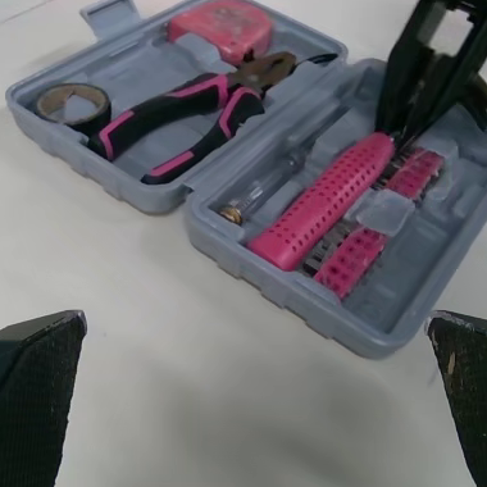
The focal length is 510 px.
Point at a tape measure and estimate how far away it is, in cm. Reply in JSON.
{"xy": [217, 23], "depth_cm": 34.1}
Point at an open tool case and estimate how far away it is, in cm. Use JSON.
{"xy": [314, 323], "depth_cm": 22.4}
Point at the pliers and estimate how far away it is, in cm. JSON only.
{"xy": [171, 109], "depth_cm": 29.1}
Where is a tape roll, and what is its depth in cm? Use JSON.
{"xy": [71, 104], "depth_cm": 29.0}
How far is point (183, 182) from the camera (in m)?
0.252
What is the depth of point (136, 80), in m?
0.314
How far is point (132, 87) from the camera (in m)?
0.309
